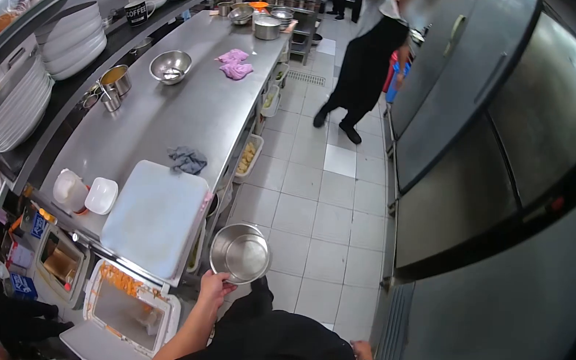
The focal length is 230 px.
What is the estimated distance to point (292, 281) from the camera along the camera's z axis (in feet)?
4.904

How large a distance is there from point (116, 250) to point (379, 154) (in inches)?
91.52

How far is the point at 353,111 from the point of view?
2032 mm

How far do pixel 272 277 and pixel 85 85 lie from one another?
1505mm

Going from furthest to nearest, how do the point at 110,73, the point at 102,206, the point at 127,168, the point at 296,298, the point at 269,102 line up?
the point at 269,102 > the point at 296,298 > the point at 110,73 > the point at 127,168 > the point at 102,206

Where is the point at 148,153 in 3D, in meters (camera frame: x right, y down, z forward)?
(-0.626, -0.116, 0.865)

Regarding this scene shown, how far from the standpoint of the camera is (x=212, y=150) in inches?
35.80

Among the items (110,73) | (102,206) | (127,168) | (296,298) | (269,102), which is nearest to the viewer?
(102,206)

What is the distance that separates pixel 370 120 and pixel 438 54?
1.252 metres

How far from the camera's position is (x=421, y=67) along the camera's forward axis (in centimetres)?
160.5

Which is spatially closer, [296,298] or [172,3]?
[172,3]

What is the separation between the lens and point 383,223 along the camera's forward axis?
6.136 feet

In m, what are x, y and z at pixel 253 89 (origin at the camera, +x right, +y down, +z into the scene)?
(-0.187, -0.499, 1.158)

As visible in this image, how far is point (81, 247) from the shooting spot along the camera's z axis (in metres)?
0.728

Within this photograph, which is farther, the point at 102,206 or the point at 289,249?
the point at 289,249

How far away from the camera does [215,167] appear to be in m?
0.867

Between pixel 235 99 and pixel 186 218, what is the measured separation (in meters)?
0.680

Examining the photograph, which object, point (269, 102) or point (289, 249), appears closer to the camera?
point (289, 249)

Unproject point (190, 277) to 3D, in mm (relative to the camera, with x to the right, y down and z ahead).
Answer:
(-434, 446, 882)

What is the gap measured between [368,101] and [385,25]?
80.9 cm

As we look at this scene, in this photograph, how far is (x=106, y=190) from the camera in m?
0.677

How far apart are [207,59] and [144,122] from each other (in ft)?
2.066

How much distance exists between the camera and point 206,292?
18.84 inches
